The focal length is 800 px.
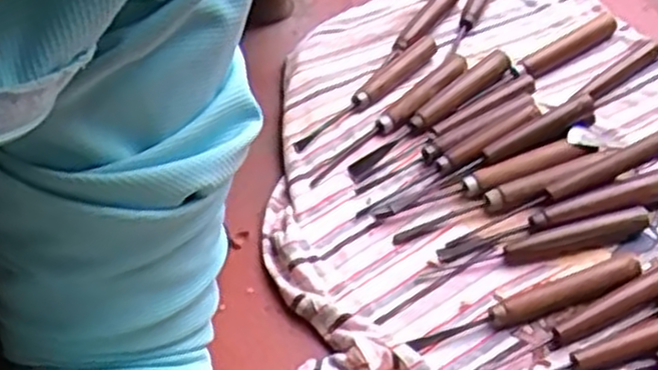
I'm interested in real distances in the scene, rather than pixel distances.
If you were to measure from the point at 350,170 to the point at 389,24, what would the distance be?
21.5 centimetres

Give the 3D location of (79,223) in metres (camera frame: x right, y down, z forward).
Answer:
(-0.068, 0.010, 0.217)

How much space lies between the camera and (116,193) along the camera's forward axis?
0.217 meters

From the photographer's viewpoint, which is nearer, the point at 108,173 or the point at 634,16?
the point at 108,173

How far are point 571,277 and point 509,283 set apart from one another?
0.153 ft

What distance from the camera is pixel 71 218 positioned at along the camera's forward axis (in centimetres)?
21.6

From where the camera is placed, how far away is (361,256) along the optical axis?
63.2 cm

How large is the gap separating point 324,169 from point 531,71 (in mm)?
226

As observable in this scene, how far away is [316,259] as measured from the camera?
0.620 meters

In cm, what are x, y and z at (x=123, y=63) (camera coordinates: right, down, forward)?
(-5.2, -3.1, 20.2)

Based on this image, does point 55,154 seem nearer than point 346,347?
Yes

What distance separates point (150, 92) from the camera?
214 millimetres

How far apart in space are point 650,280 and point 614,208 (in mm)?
74

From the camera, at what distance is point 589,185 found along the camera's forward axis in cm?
67.8

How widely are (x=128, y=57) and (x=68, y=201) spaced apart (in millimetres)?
43

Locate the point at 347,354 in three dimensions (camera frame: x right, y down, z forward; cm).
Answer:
(1.2, 11.6, 54.8)

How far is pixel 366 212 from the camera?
0.657 m

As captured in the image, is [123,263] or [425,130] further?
[425,130]

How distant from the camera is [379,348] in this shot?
1.796ft

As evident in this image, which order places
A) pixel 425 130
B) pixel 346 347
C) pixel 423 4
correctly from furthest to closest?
pixel 423 4 → pixel 425 130 → pixel 346 347

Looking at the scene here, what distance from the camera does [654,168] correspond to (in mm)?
673

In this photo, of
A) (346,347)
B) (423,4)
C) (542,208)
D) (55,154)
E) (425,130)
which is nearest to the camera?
(55,154)

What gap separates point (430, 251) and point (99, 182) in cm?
44.9
